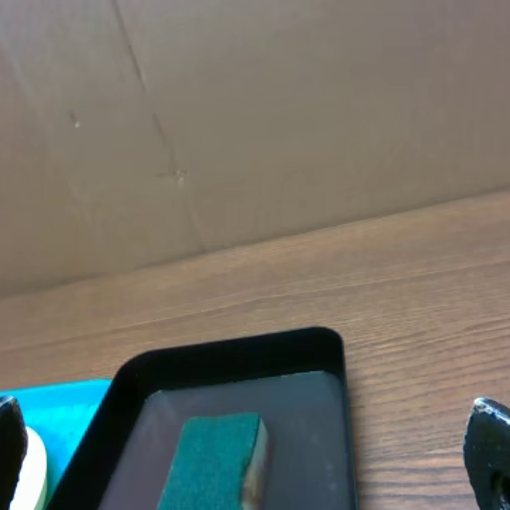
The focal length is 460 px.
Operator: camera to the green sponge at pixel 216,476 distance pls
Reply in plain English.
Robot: Approximately 0.273m.
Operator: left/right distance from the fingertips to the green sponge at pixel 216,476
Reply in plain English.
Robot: Should be 0.016m to the left.
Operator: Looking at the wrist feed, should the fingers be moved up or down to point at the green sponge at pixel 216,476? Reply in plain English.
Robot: Shift down, then it points at the green sponge at pixel 216,476.
